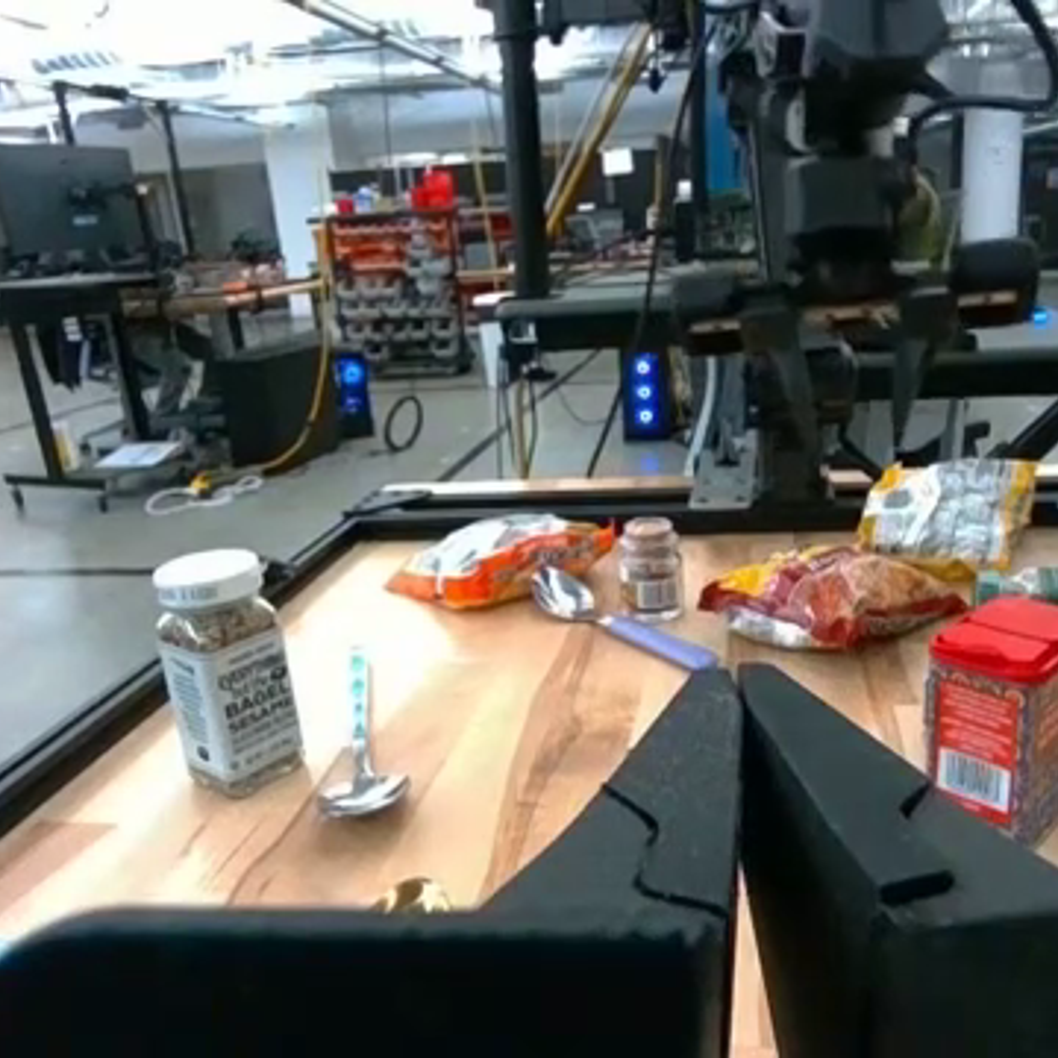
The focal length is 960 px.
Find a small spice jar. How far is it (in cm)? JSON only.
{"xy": [218, 633], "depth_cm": 42.8}
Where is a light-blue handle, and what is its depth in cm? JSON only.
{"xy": [665, 645], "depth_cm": 56.4}
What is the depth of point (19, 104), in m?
4.85
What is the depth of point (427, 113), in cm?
482.2
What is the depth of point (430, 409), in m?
4.97
